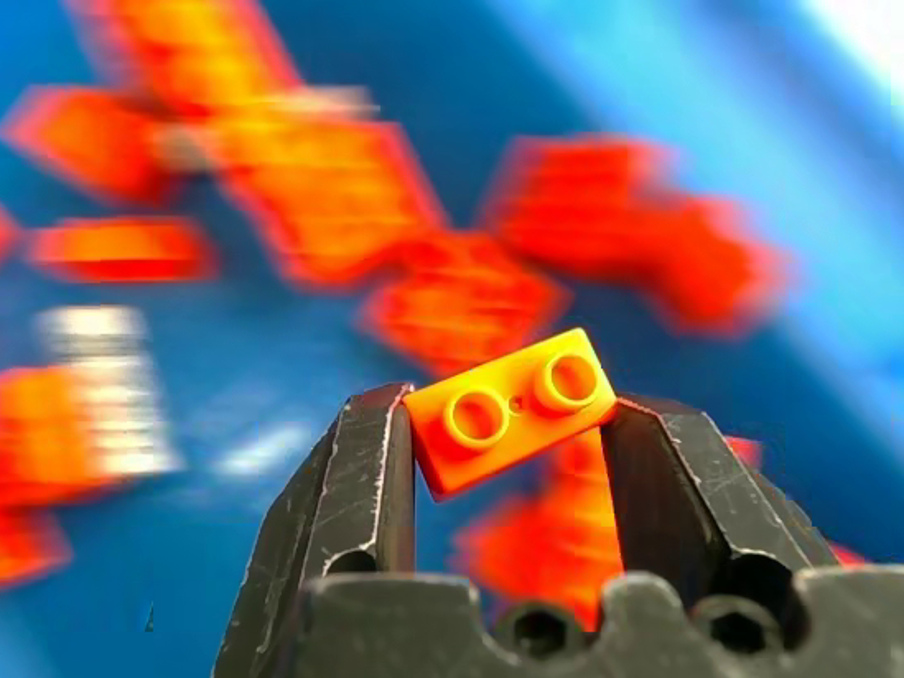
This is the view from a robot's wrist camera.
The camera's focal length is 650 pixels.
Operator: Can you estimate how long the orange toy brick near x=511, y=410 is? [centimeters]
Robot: About 3.0cm.
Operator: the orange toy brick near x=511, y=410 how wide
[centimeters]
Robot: 1.6cm, roughly.
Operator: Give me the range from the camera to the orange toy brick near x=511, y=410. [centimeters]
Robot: Roughly 10.0cm from the viewpoint.
